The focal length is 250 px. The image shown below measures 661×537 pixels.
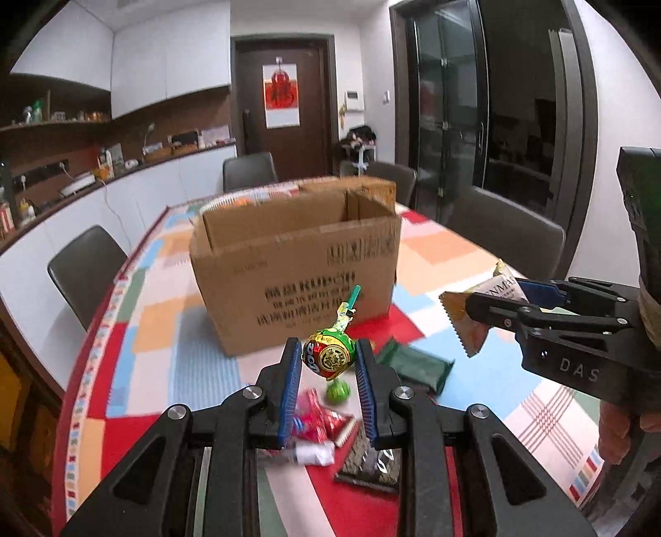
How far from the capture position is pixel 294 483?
0.568ft

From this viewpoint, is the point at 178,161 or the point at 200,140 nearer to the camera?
the point at 178,161

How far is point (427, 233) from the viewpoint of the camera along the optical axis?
1.970ft

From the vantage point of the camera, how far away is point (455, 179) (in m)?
1.503

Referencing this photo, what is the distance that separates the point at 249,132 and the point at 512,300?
2.534m

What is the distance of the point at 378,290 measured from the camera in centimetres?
31.8

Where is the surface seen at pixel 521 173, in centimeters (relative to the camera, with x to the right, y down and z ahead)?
(246.0, -136.8, 230.0)

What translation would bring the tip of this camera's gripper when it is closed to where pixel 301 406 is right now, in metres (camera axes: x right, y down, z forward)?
(-0.024, 0.078, 0.079)

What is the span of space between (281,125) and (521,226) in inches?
91.04

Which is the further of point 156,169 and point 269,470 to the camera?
point 156,169

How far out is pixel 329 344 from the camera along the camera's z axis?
0.375ft

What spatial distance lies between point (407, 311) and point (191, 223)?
0.755 m

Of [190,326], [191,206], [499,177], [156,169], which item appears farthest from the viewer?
[499,177]

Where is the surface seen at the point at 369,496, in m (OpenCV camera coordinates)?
(0.037, 0.186, 0.159)

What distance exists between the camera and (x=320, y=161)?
8.033 feet

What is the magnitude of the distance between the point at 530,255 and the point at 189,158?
2109 millimetres

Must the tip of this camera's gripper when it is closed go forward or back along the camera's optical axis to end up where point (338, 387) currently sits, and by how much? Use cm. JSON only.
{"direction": "forward", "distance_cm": 10.8}

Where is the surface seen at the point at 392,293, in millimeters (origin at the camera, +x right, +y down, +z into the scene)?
(86, 16, 332)

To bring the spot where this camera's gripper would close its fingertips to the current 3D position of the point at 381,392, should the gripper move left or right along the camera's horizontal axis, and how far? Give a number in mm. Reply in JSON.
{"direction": "right", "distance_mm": 19}

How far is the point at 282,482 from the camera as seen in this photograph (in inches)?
6.83

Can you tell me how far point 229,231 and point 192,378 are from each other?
0.700 ft

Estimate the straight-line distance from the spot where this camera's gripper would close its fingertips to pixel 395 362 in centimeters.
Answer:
17.6

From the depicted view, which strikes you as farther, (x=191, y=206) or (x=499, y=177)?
(x=499, y=177)

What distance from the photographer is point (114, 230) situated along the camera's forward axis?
113.3 cm

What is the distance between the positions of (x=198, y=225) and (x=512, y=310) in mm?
334

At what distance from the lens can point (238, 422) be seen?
0.063 m

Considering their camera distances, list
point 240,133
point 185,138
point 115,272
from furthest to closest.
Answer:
1. point 240,133
2. point 185,138
3. point 115,272
